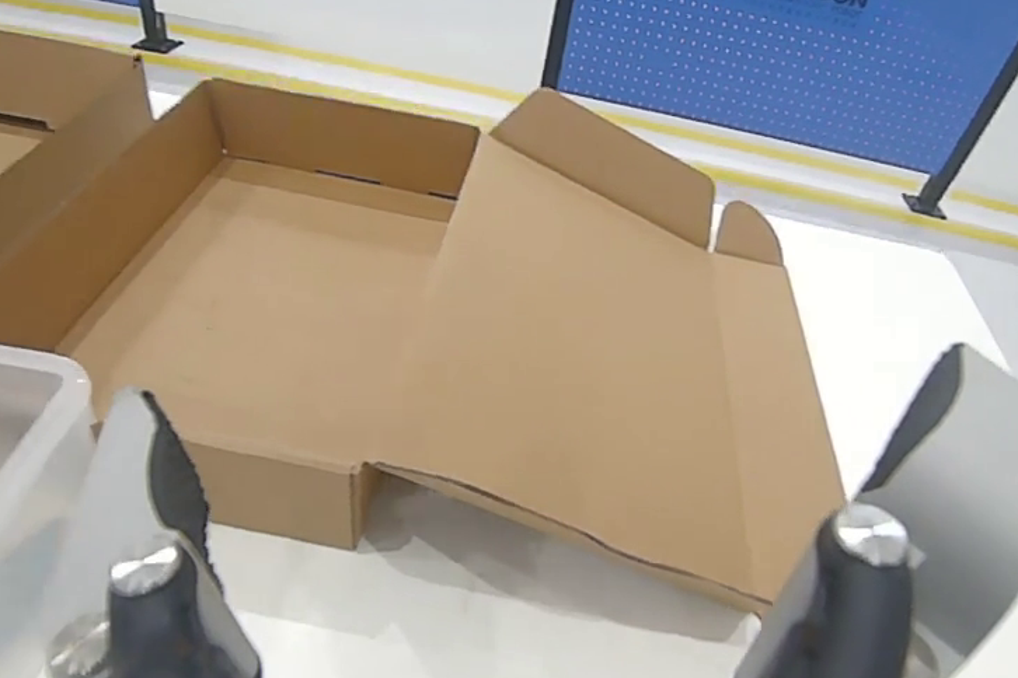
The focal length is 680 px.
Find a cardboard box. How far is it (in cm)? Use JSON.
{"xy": [342, 293], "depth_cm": 44.8}
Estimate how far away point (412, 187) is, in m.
0.54
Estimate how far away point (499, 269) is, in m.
0.40
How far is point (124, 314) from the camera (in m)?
0.41
